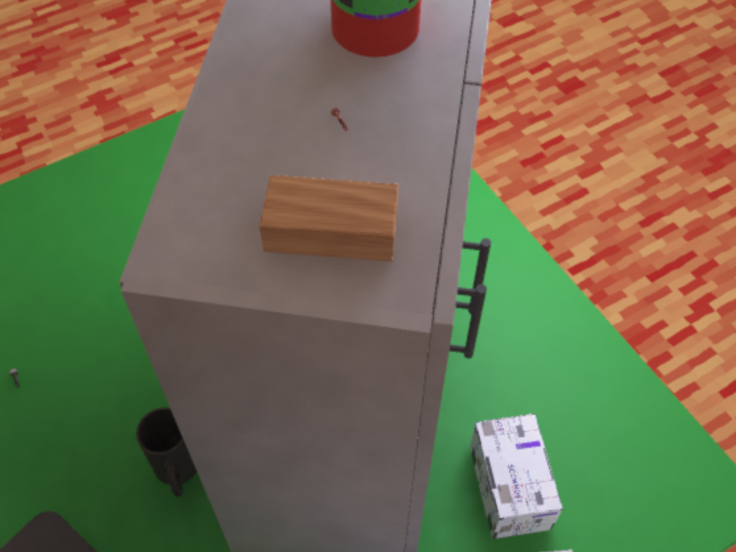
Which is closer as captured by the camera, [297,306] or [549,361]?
[297,306]

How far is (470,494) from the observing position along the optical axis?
1.187 metres

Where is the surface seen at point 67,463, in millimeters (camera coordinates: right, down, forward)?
(-416, 260, 1210)

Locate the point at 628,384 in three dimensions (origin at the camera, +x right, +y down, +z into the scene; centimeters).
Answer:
(37.9, 15.7, 128.1)

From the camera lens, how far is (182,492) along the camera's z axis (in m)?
1.156

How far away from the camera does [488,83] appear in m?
2.540

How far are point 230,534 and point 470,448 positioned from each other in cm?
36.4

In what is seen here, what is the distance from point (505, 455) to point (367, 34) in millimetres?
625

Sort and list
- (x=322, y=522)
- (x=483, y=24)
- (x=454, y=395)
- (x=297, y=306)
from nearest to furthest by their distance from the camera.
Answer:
1. (x=297, y=306)
2. (x=483, y=24)
3. (x=322, y=522)
4. (x=454, y=395)

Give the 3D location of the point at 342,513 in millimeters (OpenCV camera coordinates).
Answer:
(-27, 246, 909)

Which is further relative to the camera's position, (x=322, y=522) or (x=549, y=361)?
(x=549, y=361)

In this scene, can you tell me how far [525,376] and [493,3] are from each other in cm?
177.3

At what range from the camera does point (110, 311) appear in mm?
1348

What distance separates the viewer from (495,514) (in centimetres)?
111.0

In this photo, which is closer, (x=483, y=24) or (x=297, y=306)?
(x=297, y=306)

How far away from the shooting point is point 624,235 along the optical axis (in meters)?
2.234

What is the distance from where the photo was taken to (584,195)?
230.7 cm

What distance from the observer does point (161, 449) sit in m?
1.217

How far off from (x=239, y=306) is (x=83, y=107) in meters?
2.090

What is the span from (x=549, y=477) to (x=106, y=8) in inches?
87.25

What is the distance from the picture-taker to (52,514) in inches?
45.65

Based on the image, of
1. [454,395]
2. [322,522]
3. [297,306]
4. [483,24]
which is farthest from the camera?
[454,395]

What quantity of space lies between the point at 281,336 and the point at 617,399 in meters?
0.785
